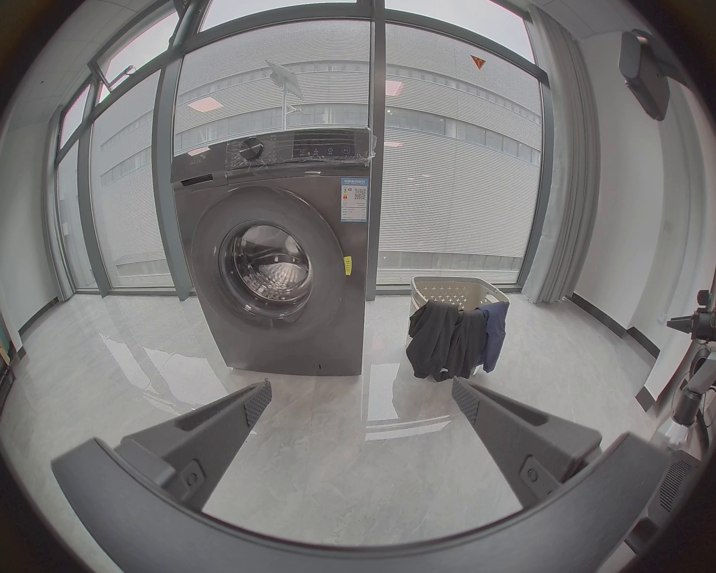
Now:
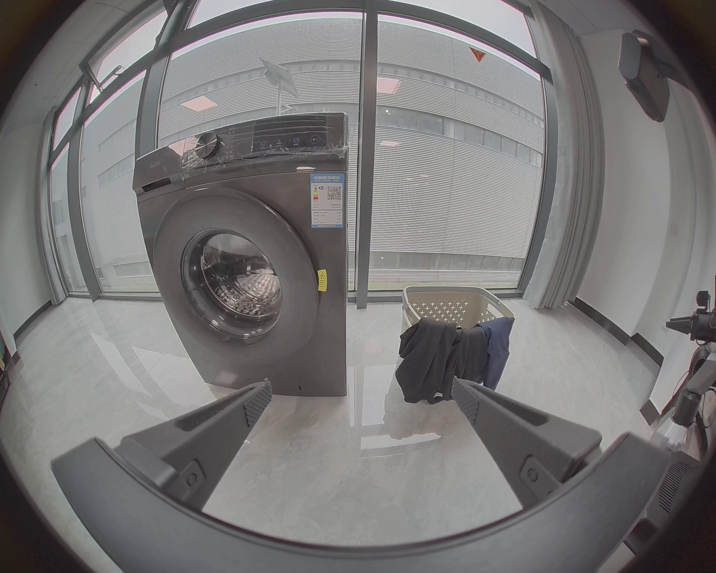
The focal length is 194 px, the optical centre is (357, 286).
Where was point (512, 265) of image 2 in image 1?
[513, 265]
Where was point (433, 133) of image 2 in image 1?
[434, 133]
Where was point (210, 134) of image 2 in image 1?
[253, 139]
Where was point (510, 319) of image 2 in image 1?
[506, 303]
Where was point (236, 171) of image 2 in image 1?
[277, 173]
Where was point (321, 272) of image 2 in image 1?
[347, 258]
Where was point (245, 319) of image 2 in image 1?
[273, 304]
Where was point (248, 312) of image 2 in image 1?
[276, 297]
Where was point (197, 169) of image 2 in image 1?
[240, 169]
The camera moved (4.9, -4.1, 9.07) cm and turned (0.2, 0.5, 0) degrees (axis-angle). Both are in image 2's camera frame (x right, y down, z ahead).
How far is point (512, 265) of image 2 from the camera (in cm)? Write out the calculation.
In image 1: (513, 265)
Lens distortion: too large to triangulate
Estimated depth ≈ 138.8 cm
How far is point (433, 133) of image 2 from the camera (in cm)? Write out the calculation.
In image 1: (434, 133)
Lens distortion: too large to triangulate
Estimated depth ≈ 94.6 cm
